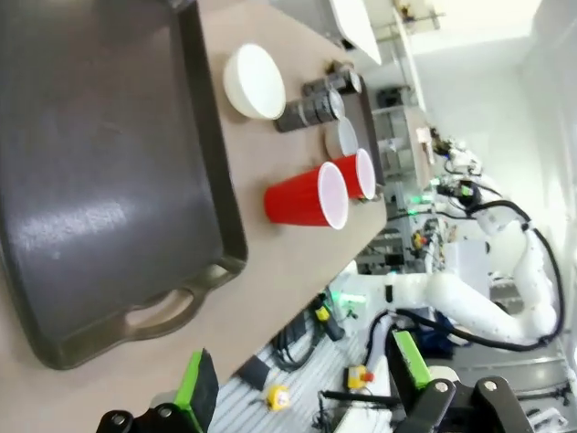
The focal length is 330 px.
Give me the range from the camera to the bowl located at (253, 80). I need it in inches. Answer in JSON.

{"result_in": 17.6}

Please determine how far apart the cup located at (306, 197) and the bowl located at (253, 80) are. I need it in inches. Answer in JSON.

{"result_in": 7.3}

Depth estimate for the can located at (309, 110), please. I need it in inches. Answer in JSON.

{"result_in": 20.4}

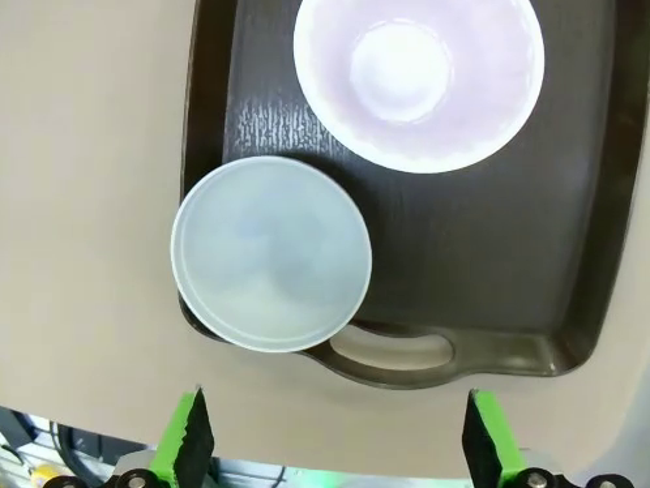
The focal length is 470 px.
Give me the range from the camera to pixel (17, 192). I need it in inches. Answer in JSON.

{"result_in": 12.5}

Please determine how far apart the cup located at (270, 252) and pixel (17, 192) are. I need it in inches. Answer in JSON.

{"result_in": 8.3}

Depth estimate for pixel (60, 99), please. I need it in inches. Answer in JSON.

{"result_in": 11.7}

